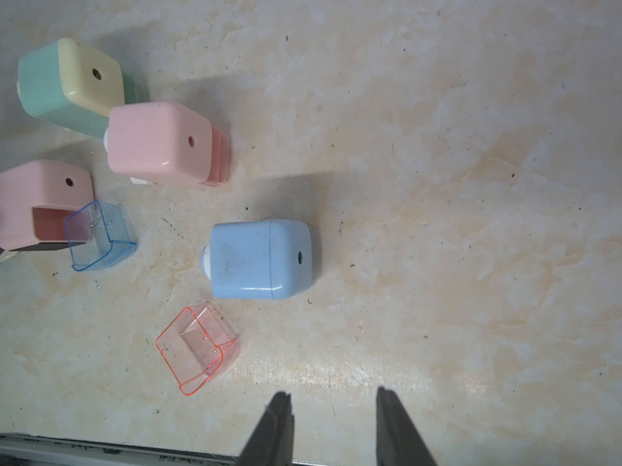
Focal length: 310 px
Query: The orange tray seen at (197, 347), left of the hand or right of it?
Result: left
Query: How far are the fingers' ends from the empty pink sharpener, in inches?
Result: 13.7
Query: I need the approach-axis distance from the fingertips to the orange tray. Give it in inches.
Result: 6.3
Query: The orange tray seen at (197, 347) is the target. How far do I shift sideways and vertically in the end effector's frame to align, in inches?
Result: left by 5.6 and down by 6.0
